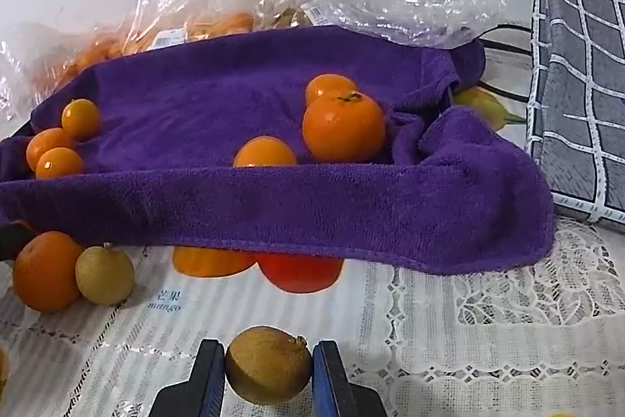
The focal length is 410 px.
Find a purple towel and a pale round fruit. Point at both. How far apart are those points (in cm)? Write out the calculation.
Purple towel: at (452, 198), depth ≈ 14.4 cm
Pale round fruit: at (105, 276), depth ≈ 17.7 cm
Difference across the image ≈ 14.6 cm
Depth difference = 17.7 − 14.4 = 3.3 cm
Distance = √(difference across the image² + depth difference²) = √(14.6² + 3.3²) = 15.0 cm
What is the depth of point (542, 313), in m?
0.132
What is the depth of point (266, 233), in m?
0.181
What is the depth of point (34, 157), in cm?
26.9
